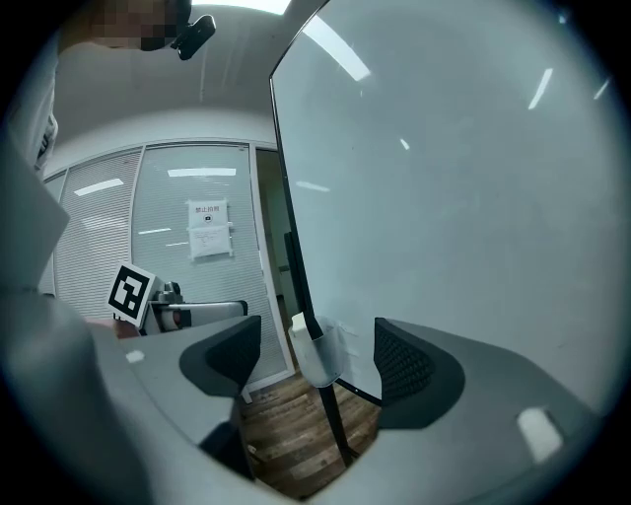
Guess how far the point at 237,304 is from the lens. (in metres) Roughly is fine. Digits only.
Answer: 0.17
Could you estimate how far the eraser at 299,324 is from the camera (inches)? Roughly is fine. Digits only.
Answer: 8
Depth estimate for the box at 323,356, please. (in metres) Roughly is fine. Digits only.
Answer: 0.20
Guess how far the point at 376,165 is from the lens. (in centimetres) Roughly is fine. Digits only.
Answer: 15
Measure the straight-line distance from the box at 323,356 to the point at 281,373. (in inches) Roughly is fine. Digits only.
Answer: 57
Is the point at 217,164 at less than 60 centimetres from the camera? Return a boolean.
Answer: false
